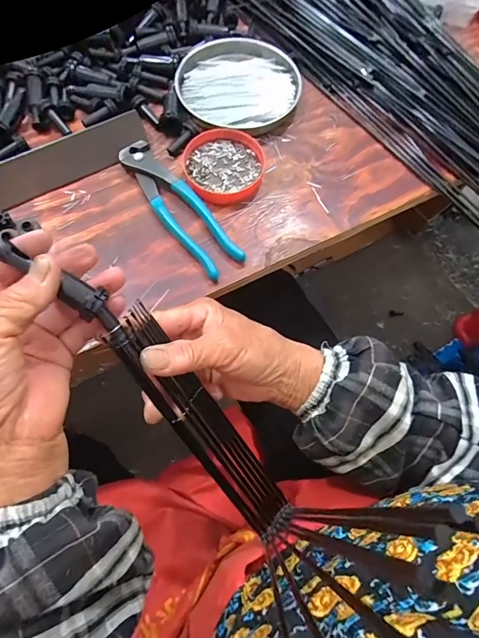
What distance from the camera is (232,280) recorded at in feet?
1.160

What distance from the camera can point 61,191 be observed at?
38.1 cm

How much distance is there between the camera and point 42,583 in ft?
0.612

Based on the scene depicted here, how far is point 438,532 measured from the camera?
213 millimetres

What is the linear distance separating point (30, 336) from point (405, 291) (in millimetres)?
1230

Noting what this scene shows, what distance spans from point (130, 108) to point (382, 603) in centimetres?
45.8

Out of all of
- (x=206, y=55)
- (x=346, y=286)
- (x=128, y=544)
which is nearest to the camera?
(x=128, y=544)

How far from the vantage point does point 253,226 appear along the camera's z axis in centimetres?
37.6

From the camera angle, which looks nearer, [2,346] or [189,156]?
[2,346]

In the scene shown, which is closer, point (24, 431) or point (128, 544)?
point (24, 431)

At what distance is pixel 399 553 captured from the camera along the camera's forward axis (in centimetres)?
21.7

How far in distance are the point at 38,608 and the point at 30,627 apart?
0.035 ft

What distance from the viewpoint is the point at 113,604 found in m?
0.237

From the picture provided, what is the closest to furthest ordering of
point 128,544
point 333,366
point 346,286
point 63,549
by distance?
1. point 63,549
2. point 128,544
3. point 333,366
4. point 346,286

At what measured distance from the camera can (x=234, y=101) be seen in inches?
17.13

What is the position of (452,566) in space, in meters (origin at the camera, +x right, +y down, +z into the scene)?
(0.106, 0.123, 0.193)

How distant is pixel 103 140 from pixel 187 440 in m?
0.310

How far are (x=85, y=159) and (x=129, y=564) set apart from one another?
0.361 m

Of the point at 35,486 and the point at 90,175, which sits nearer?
the point at 35,486

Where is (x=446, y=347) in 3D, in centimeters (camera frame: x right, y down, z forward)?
(62.0, 8.4, 116.1)

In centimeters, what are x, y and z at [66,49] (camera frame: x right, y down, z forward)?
(-19.0, -29.7, 42.7)

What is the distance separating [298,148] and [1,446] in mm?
378

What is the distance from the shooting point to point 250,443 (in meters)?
0.527
